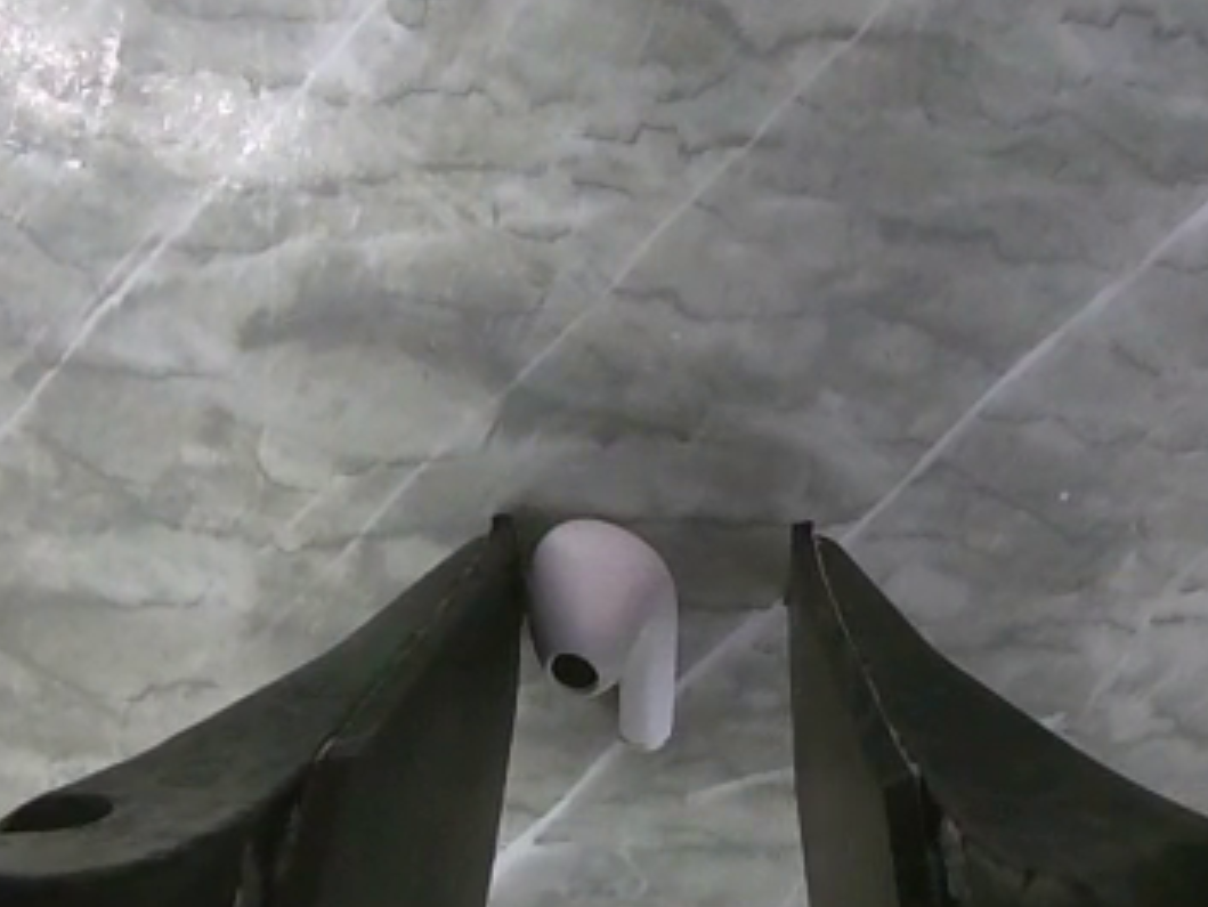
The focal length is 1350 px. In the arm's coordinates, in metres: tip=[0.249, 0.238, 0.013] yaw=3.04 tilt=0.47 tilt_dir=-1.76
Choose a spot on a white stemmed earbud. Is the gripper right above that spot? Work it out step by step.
White stemmed earbud: pixel (597, 586)
Where the gripper would land: (647, 562)
Gap right in the picture ~ -0.005 m
Gap up in the picture ~ -0.002 m
Picture right, in the arm's axes = (cos(yaw), sin(yaw)) = (cos(3.04), sin(3.04)) = (-0.995, 0.101)
Picture up, in the arm's axes = (-sin(yaw), cos(yaw)) = (-0.101, -0.995)
Move = gap right * picture right + gap up * picture up = -0.005 * (-0.995, 0.101) + (-0.002) * (-0.101, -0.995) = (0.005, 0.001) m
Target = tip + move = (0.249, 0.238) + (0.005, 0.001) = (0.254, 0.239) m
Distance to move = sqrt(0.005**2 + 0.001**2) = 0.005 m
Lined up (within 0.02 m)? 0.005 < 0.02, so yes
